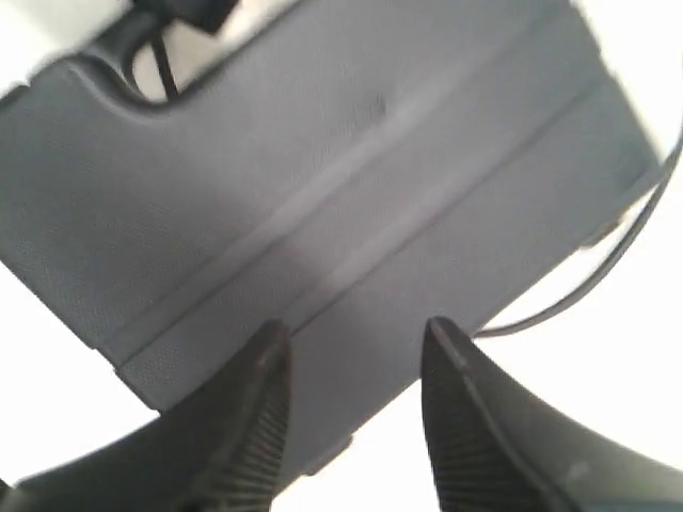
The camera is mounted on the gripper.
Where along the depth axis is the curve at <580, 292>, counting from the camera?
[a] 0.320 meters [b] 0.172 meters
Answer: a
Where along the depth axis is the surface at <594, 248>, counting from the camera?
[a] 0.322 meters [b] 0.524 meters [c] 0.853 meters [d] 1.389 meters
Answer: a
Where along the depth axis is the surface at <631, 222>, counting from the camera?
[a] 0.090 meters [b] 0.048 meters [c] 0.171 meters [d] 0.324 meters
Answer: d
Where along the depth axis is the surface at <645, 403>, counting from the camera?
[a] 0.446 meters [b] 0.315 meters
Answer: b
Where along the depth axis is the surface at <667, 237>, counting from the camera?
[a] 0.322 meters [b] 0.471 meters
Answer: a
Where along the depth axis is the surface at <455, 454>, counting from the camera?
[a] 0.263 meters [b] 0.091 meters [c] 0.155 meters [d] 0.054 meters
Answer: b
